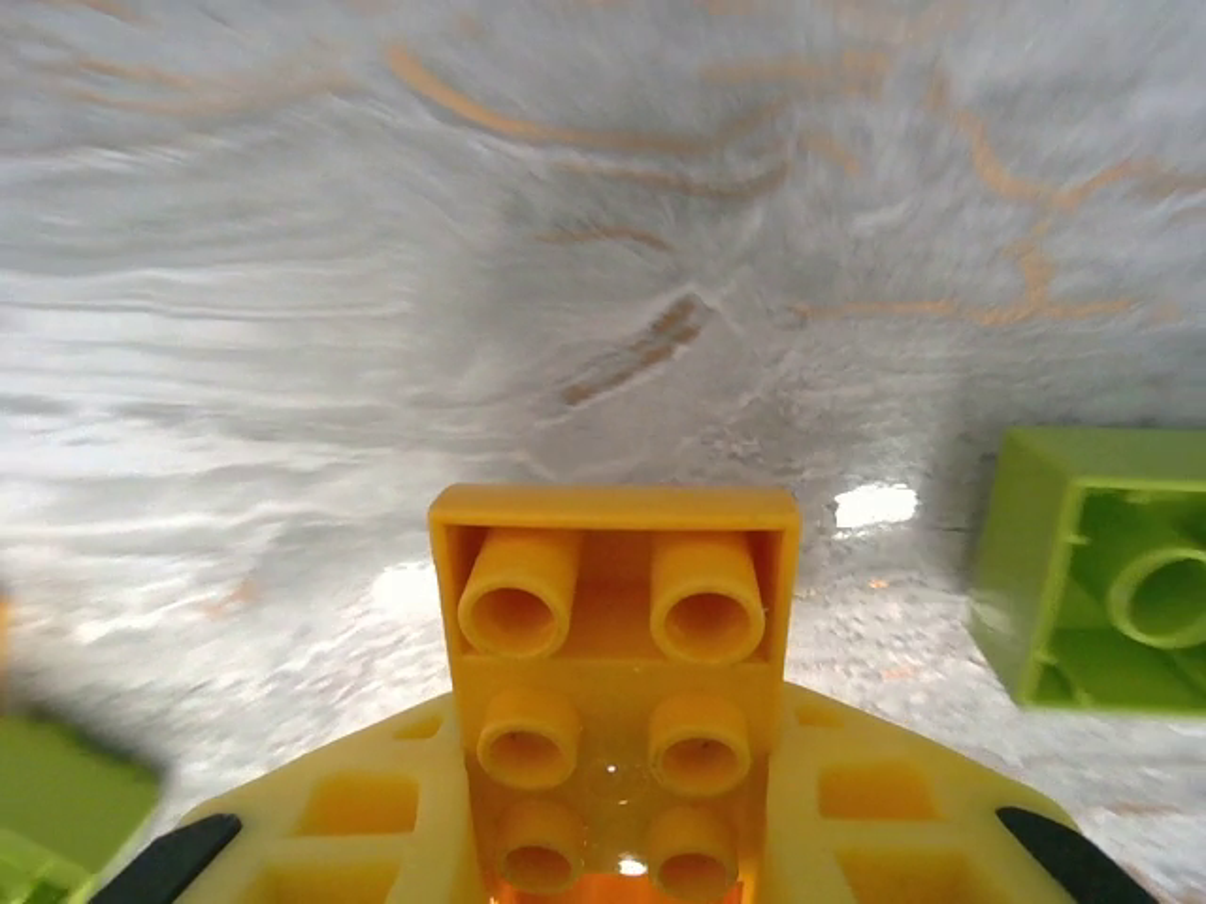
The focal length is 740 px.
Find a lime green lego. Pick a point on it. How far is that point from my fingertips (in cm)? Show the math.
Where the fingertips would meet: at (613, 731), depth: about 9.3 cm
Lime green lego: at (1090, 569), depth: about 9.1 cm
Ahead = object depth - fingertip depth = 9.1 - 9.3 = -0.2 cm
Right of the fingertips: about 5.9 cm
Down from the fingertips: about -2.1 cm
Distance = sqrt(ahead^2 + right^2 + down^2) = sqrt((-0.2)^2 + 5.9^2 + (-2.1)^2) = 6.3 cm
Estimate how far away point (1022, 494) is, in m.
0.093
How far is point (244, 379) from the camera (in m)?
0.110
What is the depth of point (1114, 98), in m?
0.087
